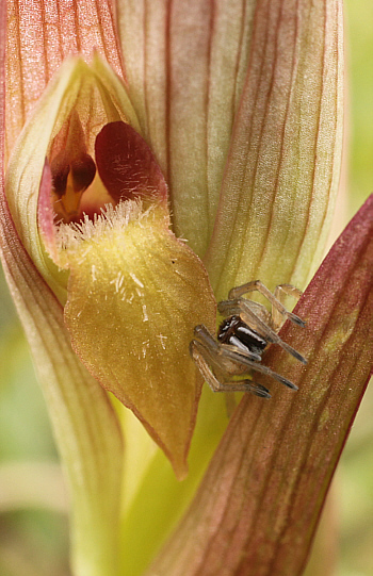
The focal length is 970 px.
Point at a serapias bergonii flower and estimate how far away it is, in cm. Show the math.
Location: (111, 248)
Endpoints: (60, 69), (184, 472)
Span in pixels = √((184 - 60)² + (472 - 69)²) = 422 px
Real span ≈ 2.7 cm
Distance = focal length · real span / span in pixels = 970 · 2.7 / 422 = 6.2 cm
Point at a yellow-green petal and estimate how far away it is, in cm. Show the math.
Location: (139, 317)
Endpoints: (111, 209), (181, 475)
Span in pixels = √((181 - 111)² + (475 - 209)²) = 275 px
Real span ≈ 1.7 cm
Distance = focal length · real span / span in pixels = 970 · 1.7 / 275 = 6.0 cm
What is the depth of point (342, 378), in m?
0.061
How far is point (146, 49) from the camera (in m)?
0.061
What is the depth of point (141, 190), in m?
0.062
